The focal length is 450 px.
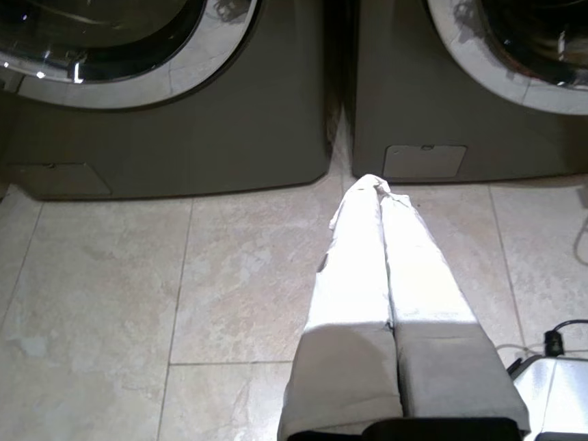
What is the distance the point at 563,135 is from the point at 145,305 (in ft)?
3.108

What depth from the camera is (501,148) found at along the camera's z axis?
907 millimetres

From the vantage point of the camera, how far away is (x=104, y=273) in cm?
102.1

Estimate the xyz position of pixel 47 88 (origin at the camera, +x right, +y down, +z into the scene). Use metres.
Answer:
(-0.387, -0.208, 0.742)

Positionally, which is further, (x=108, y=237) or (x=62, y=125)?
(x=108, y=237)

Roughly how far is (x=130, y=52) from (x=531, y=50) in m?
0.629

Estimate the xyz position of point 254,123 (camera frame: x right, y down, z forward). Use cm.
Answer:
(-7.5, -18.3, 85.9)

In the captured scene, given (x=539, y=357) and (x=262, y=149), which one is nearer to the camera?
(x=539, y=357)

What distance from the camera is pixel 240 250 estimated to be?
1.014 metres

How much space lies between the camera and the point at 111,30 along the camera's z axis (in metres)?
0.674

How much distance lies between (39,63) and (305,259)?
1.933 ft

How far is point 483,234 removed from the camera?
38.13 inches

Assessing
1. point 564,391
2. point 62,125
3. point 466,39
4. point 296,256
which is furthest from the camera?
point 296,256

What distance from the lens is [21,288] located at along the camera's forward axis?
3.357 ft

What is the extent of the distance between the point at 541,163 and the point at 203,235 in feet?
2.584

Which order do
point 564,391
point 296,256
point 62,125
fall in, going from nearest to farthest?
point 564,391
point 62,125
point 296,256

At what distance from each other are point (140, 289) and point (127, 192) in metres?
0.222

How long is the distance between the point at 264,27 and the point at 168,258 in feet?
1.846

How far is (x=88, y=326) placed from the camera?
38.00 inches

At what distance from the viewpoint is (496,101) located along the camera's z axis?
2.601ft

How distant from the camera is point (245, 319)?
933 millimetres

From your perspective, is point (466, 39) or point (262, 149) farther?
point (262, 149)

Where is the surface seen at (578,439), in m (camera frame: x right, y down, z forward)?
(0.366, 0.283, 0.532)
